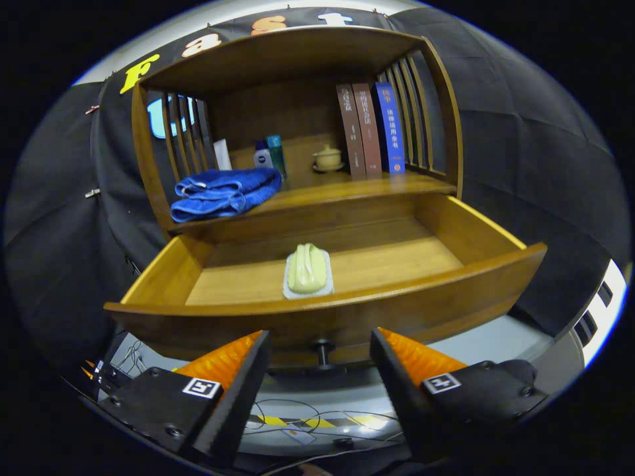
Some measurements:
If I'm looking through this camera, how far away is the spot at (342,263)?
The camera is 368 mm from the spot at (342,263).
Could you check which is nearer to the camera, the spot at (403,125) or the spot at (239,118)?
The spot at (403,125), by the look of it.
What's the distance from my viewpoint to the spot at (241,247)?
I'd say 468 mm.
Compute the depth of the spot at (190,143) in camera coordinates.
About 414 mm.
Need depth of the spot at (239,215) from the camera.
The camera is 325 mm from the spot at (239,215).
How far into the scene is the spot at (203,300), counting from the camera?
The camera is 322 mm from the spot at (203,300).
